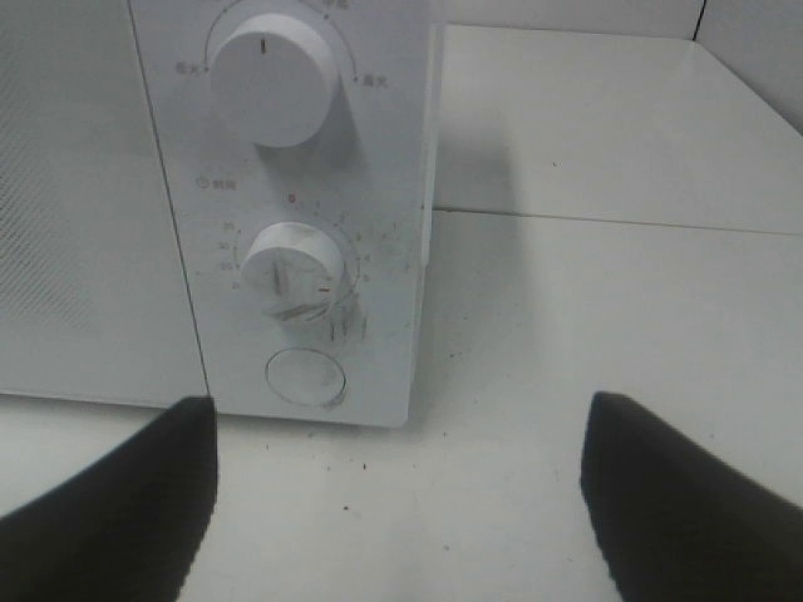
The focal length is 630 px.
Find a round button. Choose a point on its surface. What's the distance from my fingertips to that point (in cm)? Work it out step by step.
Where the fingertips would meet: at (401, 438), depth ≈ 12.0 cm
Round button: at (304, 373), depth ≈ 28.0 cm
Forward = object depth - fingertip depth = 28.0 - 12.0 = 16.0 cm
Right of the fingertips ≈ -4.3 cm
Down from the fingertips ≈ 1.2 cm
Total distance = √(forward² + right² + down²) = √(16.0² + (-4.3)² + 1.2²) = 16.6 cm
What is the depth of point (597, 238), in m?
0.494
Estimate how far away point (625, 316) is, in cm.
41.0
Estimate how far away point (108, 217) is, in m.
0.246
